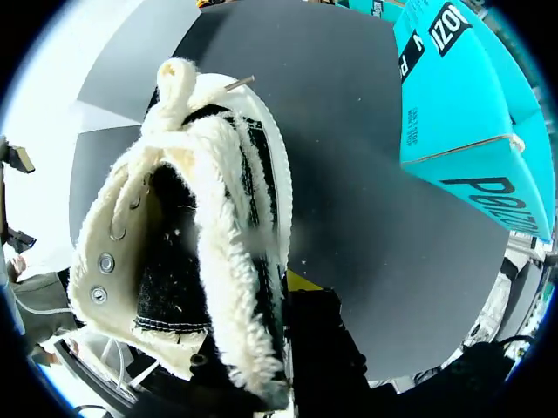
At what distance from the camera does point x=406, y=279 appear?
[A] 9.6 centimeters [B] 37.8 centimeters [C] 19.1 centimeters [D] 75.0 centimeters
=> [C]
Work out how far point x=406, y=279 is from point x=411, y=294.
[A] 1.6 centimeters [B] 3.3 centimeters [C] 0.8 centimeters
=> [B]
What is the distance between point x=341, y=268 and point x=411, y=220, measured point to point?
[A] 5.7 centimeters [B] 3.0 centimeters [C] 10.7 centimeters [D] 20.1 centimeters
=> [C]
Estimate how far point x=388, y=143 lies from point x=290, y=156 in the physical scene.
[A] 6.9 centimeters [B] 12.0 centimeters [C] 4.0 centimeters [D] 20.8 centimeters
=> [B]
